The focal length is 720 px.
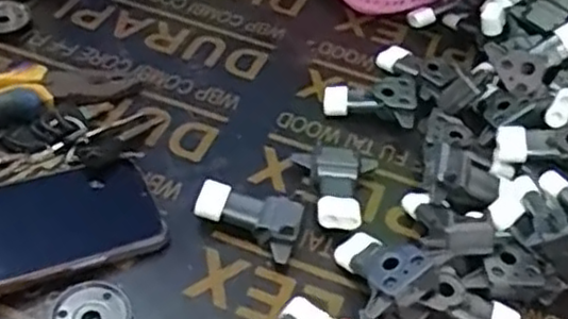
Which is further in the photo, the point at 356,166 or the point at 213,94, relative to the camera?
the point at 213,94

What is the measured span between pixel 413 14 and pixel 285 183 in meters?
0.22

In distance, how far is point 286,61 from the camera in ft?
1.91

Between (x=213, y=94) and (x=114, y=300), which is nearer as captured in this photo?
(x=114, y=300)

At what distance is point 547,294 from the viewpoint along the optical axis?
1.411 ft

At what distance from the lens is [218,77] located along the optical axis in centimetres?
55.9

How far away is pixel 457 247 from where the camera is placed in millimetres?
421

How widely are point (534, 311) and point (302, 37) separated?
11.29 inches

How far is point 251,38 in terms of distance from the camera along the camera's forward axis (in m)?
0.60

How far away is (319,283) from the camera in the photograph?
1.435 ft

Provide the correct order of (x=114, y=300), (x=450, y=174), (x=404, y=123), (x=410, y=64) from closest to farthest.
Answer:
(x=114, y=300), (x=450, y=174), (x=404, y=123), (x=410, y=64)

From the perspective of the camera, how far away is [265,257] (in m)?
0.45

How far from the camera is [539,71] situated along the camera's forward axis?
52.8 cm

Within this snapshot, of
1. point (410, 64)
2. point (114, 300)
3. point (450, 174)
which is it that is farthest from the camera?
point (410, 64)

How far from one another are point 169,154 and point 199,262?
90 mm

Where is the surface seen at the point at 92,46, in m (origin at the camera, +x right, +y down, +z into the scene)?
(-0.153, -0.090, 0.568)

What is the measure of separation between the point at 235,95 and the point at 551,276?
0.844 feet

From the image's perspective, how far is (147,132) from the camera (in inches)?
19.69

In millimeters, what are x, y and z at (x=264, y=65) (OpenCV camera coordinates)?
(-16, -76, 577)

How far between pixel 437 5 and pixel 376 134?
0.554 ft

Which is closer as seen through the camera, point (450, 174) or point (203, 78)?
point (450, 174)

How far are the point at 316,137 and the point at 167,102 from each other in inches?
4.45

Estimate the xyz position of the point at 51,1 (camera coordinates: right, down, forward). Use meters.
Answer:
(-0.197, -0.134, 0.601)
